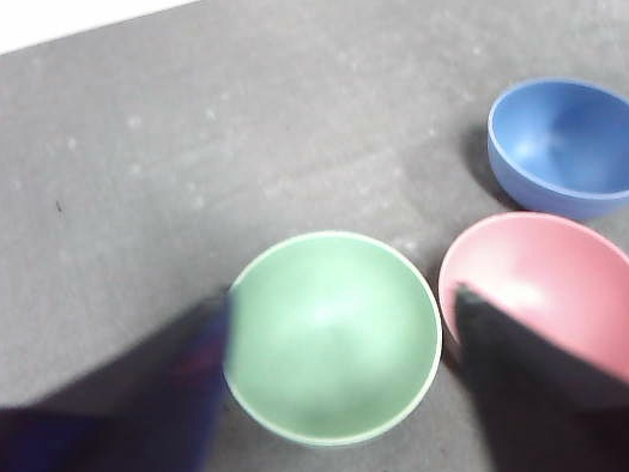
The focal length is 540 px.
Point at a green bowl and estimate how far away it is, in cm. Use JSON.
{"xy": [336, 345], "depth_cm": 43.7}
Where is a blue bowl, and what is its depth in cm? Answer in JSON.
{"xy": [575, 151], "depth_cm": 54.7}
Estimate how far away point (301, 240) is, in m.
0.416
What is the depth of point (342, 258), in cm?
42.7
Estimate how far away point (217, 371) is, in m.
0.114
